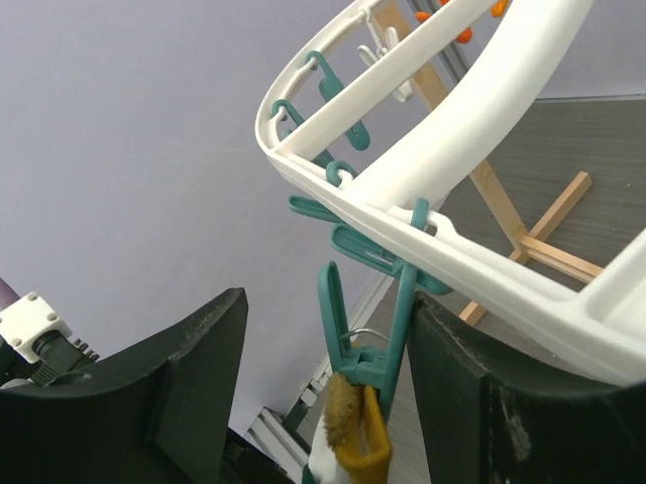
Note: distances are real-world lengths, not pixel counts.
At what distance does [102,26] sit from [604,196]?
2.236 feet

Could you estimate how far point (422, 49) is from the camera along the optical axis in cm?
21.3

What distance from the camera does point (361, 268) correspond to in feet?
2.671

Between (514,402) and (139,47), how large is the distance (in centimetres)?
61.1

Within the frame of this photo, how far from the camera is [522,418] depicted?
0.057m

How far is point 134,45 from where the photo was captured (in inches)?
21.46

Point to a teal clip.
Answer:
(399, 328)

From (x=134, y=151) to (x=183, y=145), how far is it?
63 millimetres

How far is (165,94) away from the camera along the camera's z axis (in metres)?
0.576

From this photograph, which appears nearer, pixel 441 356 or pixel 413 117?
pixel 441 356

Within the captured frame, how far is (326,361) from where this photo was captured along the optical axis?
2.509ft

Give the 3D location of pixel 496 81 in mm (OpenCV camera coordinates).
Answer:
(57, -53, 142)

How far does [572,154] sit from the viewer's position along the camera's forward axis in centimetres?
66.0

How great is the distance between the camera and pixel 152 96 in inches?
22.40

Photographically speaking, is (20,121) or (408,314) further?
(20,121)

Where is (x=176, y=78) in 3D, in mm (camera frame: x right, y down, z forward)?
(-193, -216, 578)

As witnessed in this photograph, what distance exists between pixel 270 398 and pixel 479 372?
0.750 meters

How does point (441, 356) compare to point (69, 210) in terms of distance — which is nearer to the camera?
point (441, 356)
